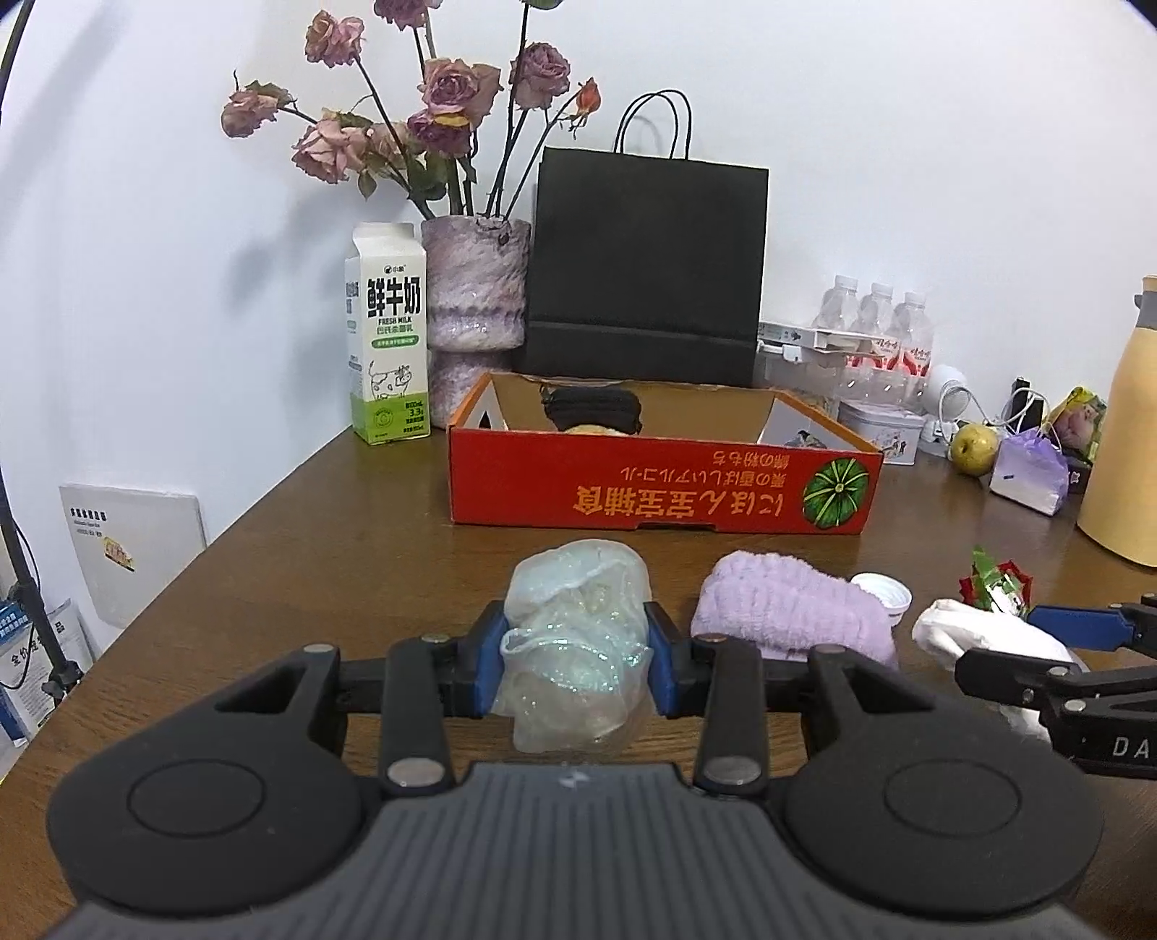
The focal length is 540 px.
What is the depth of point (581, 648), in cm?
11.5
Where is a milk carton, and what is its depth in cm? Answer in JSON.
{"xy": [386, 333], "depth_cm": 50.4}
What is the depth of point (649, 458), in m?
0.358
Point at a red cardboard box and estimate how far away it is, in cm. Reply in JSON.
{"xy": [661, 492], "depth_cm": 36.9}
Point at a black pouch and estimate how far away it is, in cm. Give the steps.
Location: (588, 406)
Edges: (544, 410), (641, 410)
Size in the image = 641 - 544 = 97 px
Physical size ≈ 7.1 cm
Distance = focal length · physical size / size in the image = 540 · 7.1 / 97 = 39.5 cm
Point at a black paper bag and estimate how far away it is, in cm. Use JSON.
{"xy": [644, 268], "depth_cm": 54.0}
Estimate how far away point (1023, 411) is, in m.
0.607
